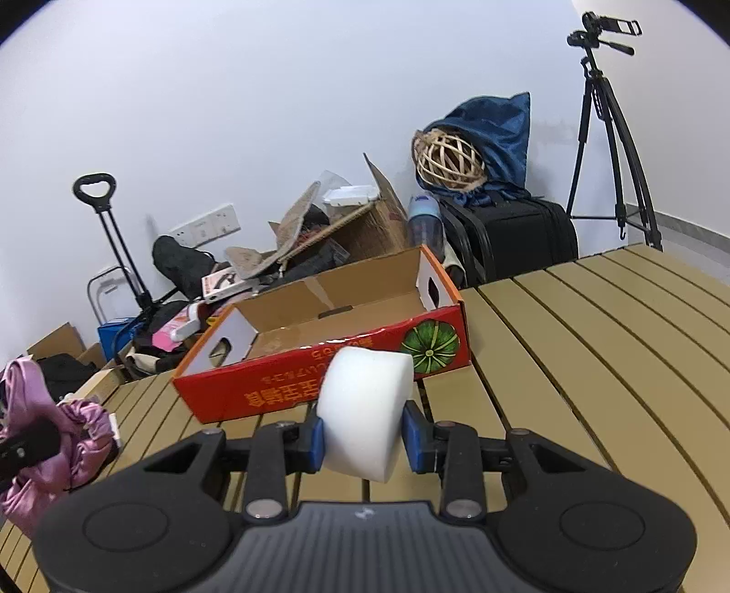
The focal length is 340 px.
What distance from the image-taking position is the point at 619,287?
0.364m

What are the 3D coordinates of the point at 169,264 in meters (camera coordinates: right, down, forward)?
(-0.629, -0.207, 0.940)

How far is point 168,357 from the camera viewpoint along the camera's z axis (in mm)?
654

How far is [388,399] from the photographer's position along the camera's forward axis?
0.117 m

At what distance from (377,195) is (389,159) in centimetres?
37.3

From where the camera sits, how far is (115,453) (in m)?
0.359

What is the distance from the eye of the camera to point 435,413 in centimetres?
29.1

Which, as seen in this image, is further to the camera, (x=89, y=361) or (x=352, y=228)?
(x=89, y=361)

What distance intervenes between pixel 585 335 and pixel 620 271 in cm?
19.5

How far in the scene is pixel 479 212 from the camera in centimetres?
70.7

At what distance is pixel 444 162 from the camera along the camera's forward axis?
79.2cm

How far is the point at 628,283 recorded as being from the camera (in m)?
0.362

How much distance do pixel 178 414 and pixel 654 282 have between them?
2.292 feet

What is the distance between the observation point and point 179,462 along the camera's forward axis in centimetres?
7.5

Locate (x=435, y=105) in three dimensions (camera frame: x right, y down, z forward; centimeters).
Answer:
(21.3, -69.0, 86.4)

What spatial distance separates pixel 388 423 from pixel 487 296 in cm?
38.6

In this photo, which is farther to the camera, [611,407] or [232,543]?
[611,407]

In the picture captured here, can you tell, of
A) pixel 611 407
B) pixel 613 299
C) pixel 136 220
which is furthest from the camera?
pixel 136 220

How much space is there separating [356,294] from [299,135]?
676mm

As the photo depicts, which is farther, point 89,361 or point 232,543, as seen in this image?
point 89,361

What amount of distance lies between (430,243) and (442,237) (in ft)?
0.113

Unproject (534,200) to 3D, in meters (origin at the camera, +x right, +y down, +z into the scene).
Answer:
(0.408, -0.313, 0.710)

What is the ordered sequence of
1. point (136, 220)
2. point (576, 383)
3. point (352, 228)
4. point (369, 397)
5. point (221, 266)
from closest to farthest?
point (369, 397) < point (576, 383) < point (352, 228) < point (221, 266) < point (136, 220)
